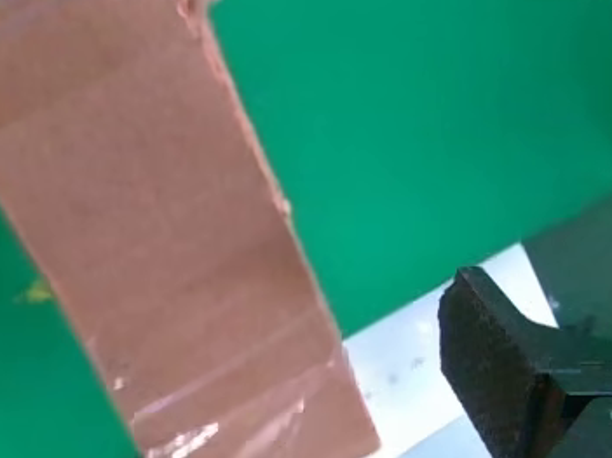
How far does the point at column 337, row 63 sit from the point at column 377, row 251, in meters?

Approx. 0.122 meters.

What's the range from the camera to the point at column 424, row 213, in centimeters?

Approx. 48.2 centimeters.

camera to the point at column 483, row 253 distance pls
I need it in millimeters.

Approx. 515 millimeters.

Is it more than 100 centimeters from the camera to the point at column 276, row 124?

No.

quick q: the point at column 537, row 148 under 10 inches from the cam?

No.

